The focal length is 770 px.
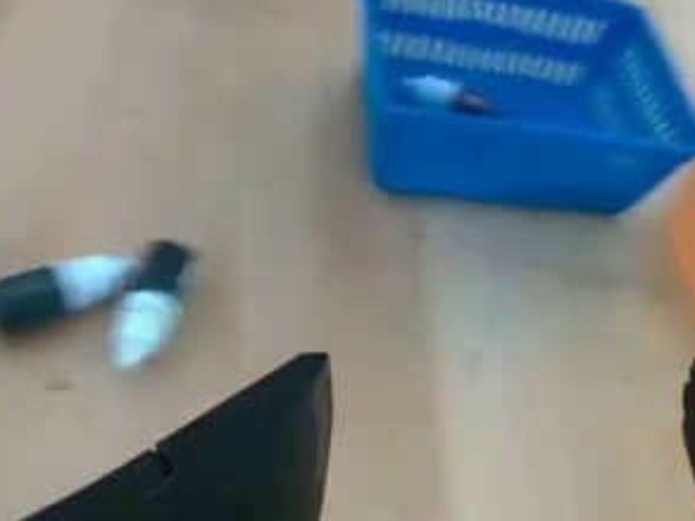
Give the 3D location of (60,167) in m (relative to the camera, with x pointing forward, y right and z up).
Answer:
(0.310, -0.110, 0.036)

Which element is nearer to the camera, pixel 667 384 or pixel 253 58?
pixel 667 384

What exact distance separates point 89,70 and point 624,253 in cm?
25.3

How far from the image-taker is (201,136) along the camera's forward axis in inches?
13.24

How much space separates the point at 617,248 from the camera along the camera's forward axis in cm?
34.7

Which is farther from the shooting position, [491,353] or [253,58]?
[253,58]

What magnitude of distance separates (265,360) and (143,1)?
8.13 inches

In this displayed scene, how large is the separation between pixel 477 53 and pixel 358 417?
21.0cm

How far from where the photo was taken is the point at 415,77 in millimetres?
389

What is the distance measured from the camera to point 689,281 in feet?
1.11

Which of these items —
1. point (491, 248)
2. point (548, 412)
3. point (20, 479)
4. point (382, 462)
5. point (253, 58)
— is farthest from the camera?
point (253, 58)

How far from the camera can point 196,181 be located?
32.0 cm

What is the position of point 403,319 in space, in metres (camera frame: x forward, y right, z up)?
(0.298, 0.022, -0.023)

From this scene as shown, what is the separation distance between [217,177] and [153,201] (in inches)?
1.14

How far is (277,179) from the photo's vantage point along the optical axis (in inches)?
12.99

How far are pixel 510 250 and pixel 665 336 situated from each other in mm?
76

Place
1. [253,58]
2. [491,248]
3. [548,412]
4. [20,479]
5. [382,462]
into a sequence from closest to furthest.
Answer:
[20,479] → [382,462] → [548,412] → [491,248] → [253,58]

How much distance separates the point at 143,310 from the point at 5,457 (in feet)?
0.19

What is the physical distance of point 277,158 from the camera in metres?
0.34

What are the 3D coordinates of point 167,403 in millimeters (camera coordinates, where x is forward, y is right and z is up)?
(258, -57, -46)

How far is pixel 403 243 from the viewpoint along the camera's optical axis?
32.1 centimetres

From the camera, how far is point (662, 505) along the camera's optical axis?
0.27 m

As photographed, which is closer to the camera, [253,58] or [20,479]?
[20,479]
